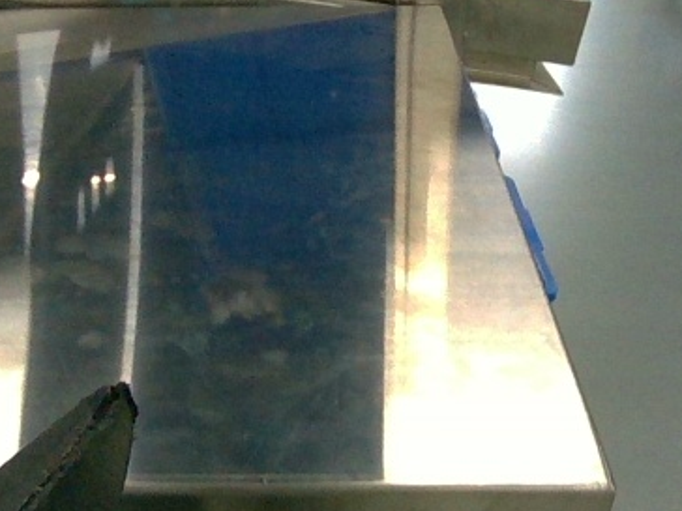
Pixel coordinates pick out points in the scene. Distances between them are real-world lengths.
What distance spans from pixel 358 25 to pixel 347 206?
32.5 centimetres

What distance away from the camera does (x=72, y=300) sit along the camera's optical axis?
301 millimetres

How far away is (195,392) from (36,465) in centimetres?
17.2

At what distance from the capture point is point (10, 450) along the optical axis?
23.4 centimetres

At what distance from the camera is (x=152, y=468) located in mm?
227

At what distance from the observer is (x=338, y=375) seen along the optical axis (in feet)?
0.853

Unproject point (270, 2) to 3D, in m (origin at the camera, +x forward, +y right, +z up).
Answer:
(0.702, -0.066, 0.240)

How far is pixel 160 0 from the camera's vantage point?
0.705m

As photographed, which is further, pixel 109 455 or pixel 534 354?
pixel 534 354

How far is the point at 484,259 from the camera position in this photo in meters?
0.323

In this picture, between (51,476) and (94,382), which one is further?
(94,382)

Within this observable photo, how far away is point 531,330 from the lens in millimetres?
279

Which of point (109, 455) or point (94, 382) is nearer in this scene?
point (109, 455)

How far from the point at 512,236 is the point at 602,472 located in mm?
140

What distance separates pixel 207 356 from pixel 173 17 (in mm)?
474

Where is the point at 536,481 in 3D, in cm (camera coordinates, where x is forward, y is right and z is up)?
(21.9, 5.8, -6.7)

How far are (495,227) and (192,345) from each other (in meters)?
0.153

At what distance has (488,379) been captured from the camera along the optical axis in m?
0.257

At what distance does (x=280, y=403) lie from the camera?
249 mm

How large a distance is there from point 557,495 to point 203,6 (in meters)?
0.591

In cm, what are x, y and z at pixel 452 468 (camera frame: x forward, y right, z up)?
(22.4, 3.4, -6.4)
